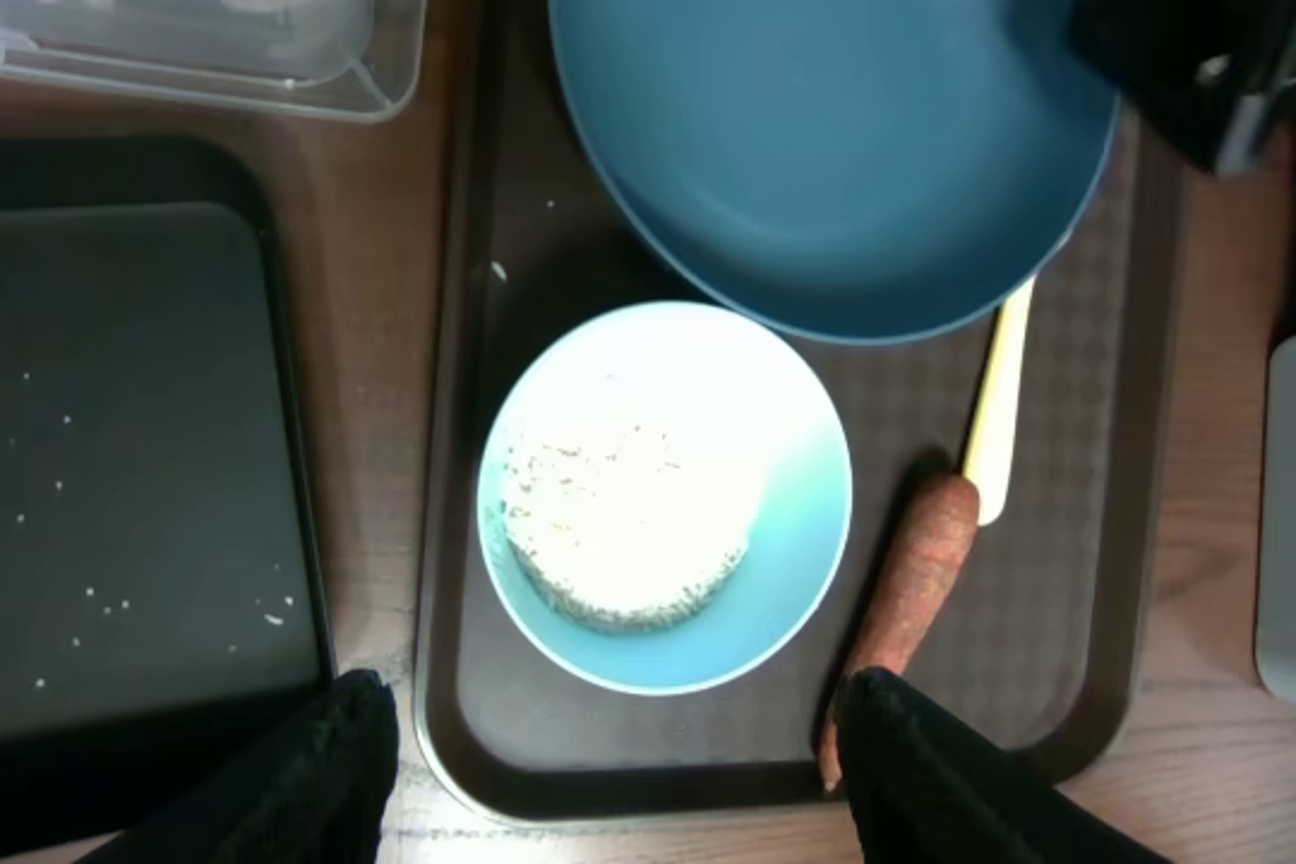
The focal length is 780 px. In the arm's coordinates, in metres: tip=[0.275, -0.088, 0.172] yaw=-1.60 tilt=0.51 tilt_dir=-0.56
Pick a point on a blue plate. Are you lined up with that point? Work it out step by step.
Blue plate: pixel (848, 145)
Where the gripper would land: (475, 532)
Offset right in the image ≈ 0.141 m
Offset up in the image ≈ 0.139 m
Image right, in the arm's axes = (cos(yaw), sin(yaw)) = (cos(-1.60), sin(-1.60)) = (-0.029, -1.000)
Image up, in the arm's axes = (-sin(yaw), cos(yaw)) = (1.000, -0.029)
Move = offset right × image right + offset up × image up = 0.141 × (-0.029, -1.000) + 0.139 × (1.000, -0.029) = (0.135, -0.145) m
Target = tip + move = (0.275, -0.088) + (0.135, -0.145) = (0.410, -0.233) m
Distance to move = √(0.135² + (-0.145)²) = 0.198 m
Lined up (within 0.02 m)? 0.198 ≥ 0.02, so no
